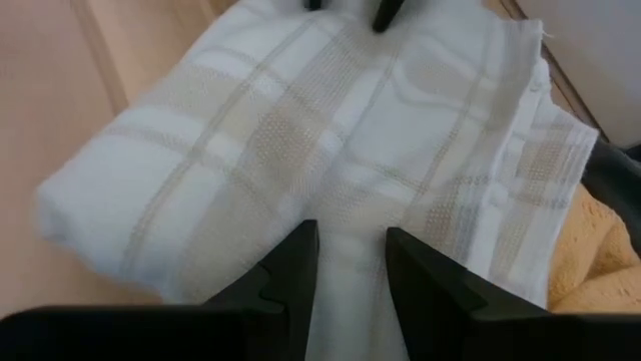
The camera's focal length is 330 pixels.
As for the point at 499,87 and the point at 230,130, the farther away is the point at 499,87.
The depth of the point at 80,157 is 92 millimeters.
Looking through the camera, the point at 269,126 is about 111 millimeters away.
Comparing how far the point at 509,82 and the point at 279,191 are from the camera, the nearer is the point at 279,191.
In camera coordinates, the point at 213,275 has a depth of 95 millimeters.
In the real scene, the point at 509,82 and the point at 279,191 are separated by 129 millimeters, point to point.
